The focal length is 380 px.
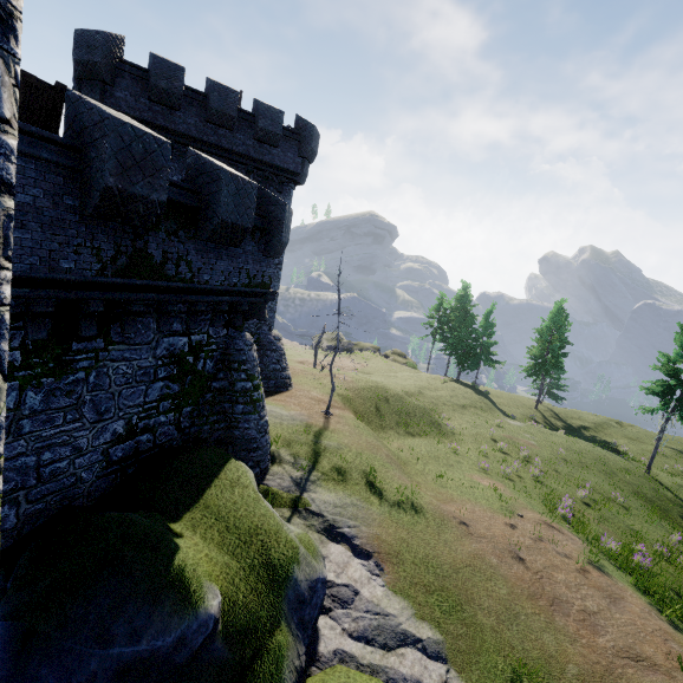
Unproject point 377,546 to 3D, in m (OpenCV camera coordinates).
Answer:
(1.12, 6.35, 11.90)

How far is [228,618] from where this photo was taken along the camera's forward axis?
7.92 m

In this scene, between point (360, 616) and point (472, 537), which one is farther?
point (472, 537)

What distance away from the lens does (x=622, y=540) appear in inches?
684

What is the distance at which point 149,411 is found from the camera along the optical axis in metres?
10.7

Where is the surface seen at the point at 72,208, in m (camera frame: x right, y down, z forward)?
(-5.18, -2.57, 7.27)

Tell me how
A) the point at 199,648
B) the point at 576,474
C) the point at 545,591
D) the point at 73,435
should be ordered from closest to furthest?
the point at 199,648 < the point at 73,435 < the point at 545,591 < the point at 576,474

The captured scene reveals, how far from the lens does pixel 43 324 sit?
300 inches

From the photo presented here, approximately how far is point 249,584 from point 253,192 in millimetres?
9859

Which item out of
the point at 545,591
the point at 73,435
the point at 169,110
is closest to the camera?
the point at 73,435

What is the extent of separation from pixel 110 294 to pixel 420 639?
11.1m

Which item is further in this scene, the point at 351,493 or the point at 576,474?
the point at 576,474

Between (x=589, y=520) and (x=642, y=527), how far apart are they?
3592 mm

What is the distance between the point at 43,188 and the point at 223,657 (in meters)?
9.42

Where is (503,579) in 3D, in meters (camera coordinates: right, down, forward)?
(4.95, 7.24, 11.67)

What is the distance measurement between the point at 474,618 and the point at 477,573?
1.55 meters

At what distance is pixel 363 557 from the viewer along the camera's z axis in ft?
37.6

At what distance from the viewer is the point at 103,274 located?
26.5 ft

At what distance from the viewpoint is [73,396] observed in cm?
866

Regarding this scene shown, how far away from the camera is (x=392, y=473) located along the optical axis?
53.6 ft

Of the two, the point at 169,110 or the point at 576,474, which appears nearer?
the point at 169,110

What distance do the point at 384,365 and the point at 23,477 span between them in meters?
47.6

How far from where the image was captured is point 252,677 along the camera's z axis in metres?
7.47
